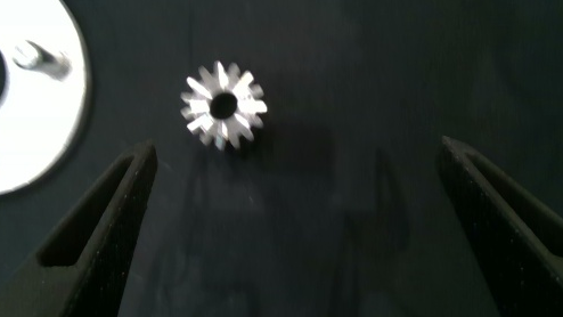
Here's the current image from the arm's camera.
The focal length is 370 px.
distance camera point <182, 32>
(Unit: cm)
20.6
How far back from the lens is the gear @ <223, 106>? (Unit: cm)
18.8
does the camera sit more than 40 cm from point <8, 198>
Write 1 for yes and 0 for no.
0
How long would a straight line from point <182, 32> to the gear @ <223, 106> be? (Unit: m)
0.055
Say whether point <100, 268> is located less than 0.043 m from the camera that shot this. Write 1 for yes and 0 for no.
0
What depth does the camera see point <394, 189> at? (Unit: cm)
21.1
